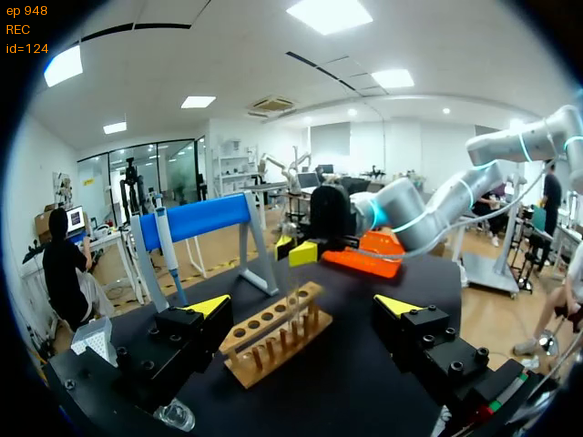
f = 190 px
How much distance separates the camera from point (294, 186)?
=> Roughly 307 centimetres.
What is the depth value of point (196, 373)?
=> About 24 centimetres.
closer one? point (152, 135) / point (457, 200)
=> Point (457, 200) sits closer.
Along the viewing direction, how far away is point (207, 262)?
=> I'd estimate 228 centimetres.
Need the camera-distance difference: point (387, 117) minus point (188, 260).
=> The gap is 188 centimetres.
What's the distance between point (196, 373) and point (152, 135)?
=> Estimated: 604 centimetres.
